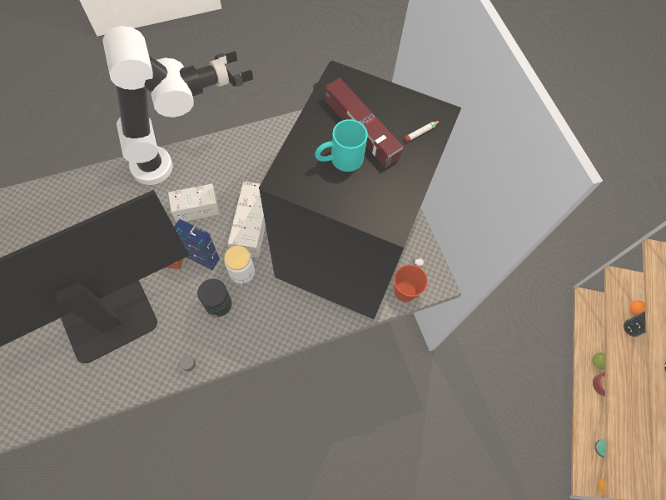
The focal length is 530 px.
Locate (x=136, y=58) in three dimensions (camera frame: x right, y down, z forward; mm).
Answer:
(-434, -423, 1165)

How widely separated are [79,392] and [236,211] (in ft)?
2.035

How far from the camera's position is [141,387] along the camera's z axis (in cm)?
135.7

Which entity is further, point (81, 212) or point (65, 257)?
point (81, 212)

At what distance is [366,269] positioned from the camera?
1.160 metres

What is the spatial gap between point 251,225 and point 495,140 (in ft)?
2.230

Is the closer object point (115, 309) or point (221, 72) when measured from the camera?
point (221, 72)

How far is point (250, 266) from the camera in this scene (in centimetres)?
140.4

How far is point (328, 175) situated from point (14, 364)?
3.228 feet

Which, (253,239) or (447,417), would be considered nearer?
(253,239)

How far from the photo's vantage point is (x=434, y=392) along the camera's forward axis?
2.220 metres

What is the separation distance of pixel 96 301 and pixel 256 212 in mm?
479

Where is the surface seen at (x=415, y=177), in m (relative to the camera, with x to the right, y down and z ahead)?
(0.164, -0.144, 1.053)

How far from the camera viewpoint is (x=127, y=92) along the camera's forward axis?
1.263m

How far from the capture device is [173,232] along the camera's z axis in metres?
1.204

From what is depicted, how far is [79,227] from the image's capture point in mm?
1011

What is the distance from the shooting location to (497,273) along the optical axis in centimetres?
144.8
